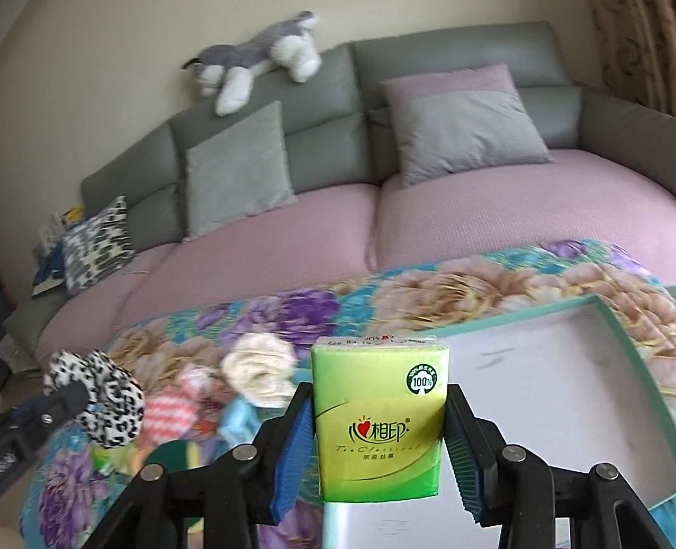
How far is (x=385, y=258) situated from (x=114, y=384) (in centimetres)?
49.8

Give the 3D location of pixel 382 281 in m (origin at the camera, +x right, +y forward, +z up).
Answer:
(0.067, 0.487, -0.010)

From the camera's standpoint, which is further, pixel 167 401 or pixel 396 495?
pixel 167 401

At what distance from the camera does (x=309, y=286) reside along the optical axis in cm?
56.5

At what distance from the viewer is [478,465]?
66mm

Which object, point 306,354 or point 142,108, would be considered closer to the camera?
point 306,354

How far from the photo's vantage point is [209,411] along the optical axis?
0.350 m

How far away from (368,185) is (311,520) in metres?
0.952

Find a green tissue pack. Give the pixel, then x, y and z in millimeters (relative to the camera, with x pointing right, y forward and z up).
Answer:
(381, 419), at (14, 102, -49)

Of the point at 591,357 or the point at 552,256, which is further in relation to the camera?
the point at 552,256

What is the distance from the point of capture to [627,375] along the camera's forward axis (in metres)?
0.207

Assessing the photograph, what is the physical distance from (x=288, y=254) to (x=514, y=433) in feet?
1.785

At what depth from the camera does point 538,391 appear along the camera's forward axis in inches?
9.71

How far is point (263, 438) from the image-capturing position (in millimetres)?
85

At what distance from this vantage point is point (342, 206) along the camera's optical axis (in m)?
0.834

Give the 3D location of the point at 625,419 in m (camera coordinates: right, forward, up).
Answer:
(0.249, 0.179, -0.122)

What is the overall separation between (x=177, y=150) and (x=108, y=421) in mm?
1376

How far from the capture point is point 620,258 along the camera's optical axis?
345 mm

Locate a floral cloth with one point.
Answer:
(608, 297)
